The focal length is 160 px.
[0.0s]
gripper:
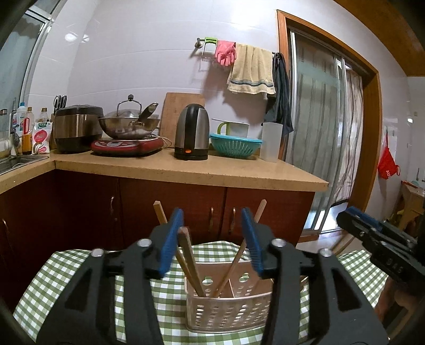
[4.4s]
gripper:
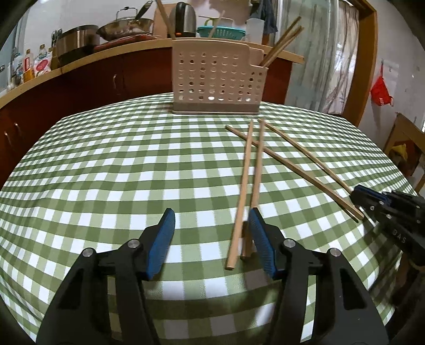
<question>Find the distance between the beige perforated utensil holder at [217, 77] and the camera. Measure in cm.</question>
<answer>Maybe 26.0 centimetres.</answer>
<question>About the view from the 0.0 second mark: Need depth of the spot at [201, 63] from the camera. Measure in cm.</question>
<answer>91.2 centimetres.</answer>
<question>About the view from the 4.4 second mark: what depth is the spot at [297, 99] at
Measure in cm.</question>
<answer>That's 147.0 centimetres.</answer>
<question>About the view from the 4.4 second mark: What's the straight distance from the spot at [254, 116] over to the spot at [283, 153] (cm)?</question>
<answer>Close to 13.2 centimetres.</answer>
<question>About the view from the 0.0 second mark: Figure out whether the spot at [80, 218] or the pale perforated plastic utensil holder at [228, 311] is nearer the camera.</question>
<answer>The pale perforated plastic utensil holder at [228, 311], by the look of it.</answer>
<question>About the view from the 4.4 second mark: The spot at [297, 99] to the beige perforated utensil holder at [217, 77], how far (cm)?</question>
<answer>Around 162.9 centimetres.</answer>
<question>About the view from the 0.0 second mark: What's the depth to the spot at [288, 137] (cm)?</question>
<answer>That's 115.5 centimetres.</answer>
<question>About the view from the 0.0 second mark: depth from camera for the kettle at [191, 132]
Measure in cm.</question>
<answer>I'd estimate 61.4 centimetres.</answer>
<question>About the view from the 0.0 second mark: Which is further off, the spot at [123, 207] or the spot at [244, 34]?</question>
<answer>The spot at [244, 34], by depth.</answer>
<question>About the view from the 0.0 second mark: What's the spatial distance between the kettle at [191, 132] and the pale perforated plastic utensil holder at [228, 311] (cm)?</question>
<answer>They're about 57.5 centimetres apart.</answer>
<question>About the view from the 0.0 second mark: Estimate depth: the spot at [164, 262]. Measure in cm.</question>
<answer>Depth: 7.2 centimetres.</answer>
